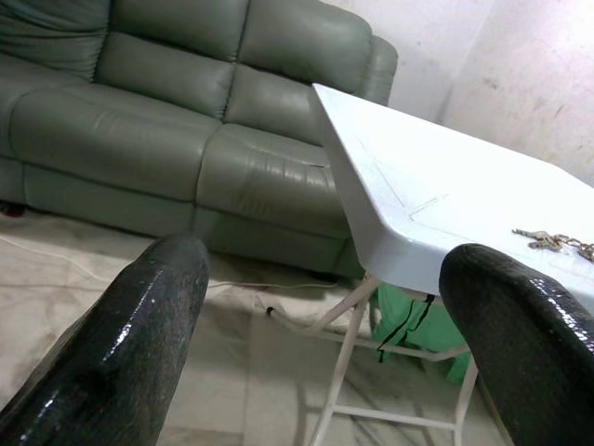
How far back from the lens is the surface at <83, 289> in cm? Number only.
101.1
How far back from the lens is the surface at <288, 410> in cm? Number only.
90.9
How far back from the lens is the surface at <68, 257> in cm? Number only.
108.3
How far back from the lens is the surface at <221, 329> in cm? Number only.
104.0
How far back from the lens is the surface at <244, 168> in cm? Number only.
106.2
